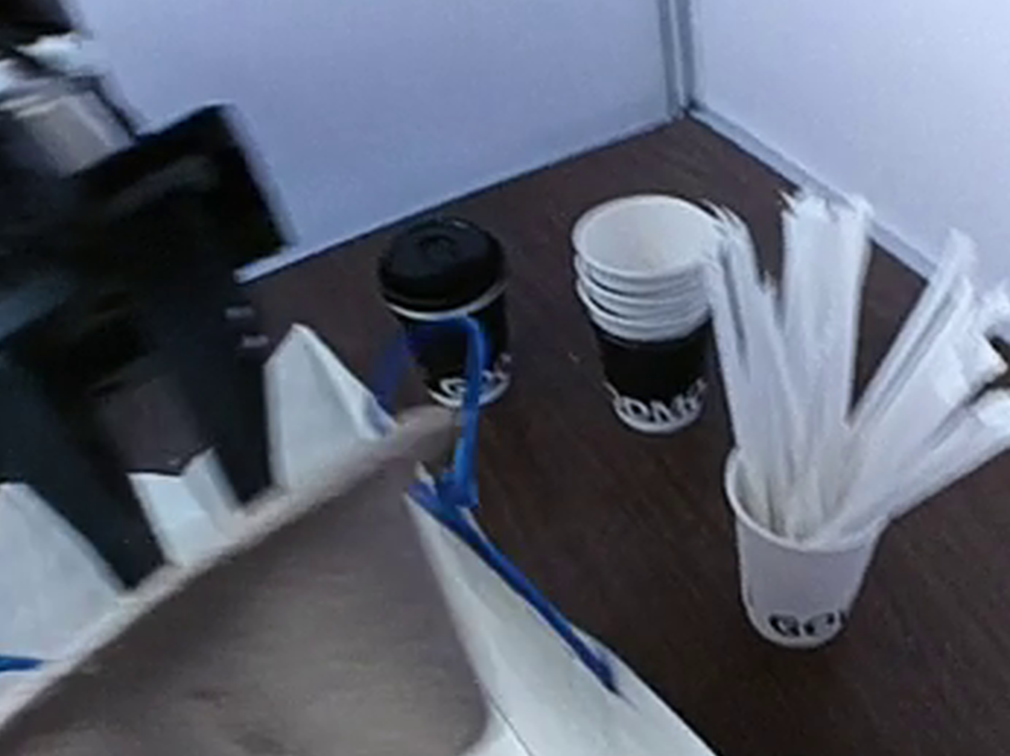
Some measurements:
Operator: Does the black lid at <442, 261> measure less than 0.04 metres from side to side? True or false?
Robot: false
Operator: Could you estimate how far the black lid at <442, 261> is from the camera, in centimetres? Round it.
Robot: 65 centimetres
